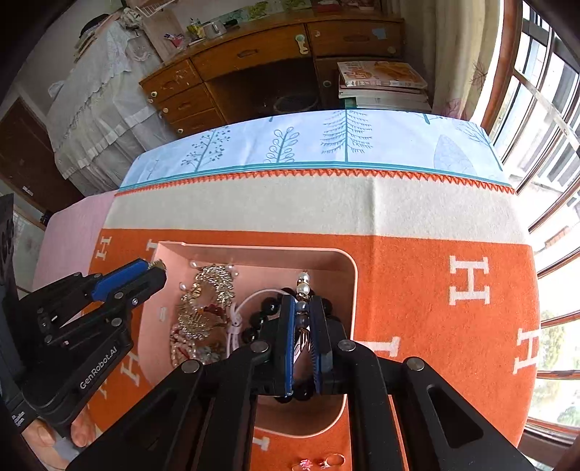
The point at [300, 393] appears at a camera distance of 15.4 centimetres.
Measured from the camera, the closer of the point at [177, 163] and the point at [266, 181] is the point at [266, 181].
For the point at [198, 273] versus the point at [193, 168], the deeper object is the point at [193, 168].
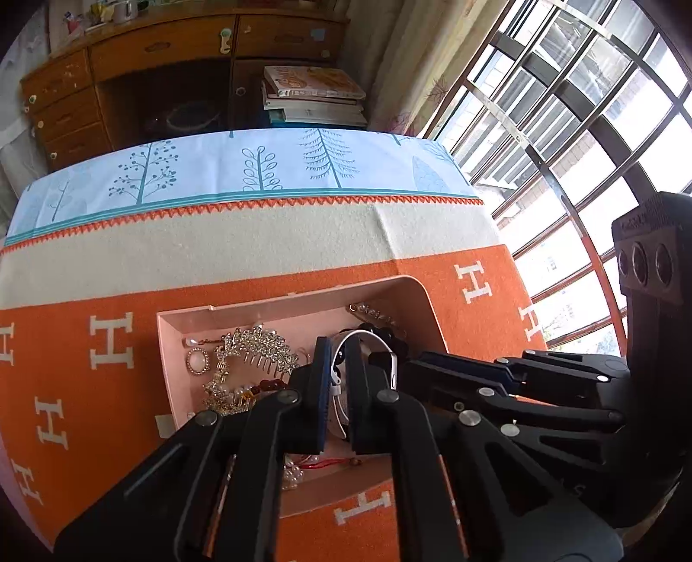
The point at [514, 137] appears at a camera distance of 49.8 centimetres.
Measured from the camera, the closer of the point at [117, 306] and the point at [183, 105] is the point at [117, 306].
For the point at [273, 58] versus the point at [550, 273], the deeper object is the point at [273, 58].
